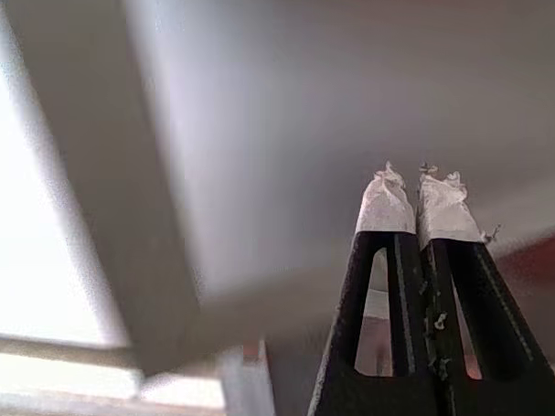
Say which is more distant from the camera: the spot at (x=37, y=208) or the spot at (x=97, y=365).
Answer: the spot at (x=97, y=365)
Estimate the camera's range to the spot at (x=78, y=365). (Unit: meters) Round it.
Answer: 1.3 m
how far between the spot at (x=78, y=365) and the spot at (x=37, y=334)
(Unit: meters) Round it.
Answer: 0.1 m
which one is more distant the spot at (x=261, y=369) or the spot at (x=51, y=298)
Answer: the spot at (x=51, y=298)
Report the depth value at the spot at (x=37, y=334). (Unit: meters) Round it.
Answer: 1.3 m
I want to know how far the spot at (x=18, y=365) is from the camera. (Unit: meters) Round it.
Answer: 1.3 m
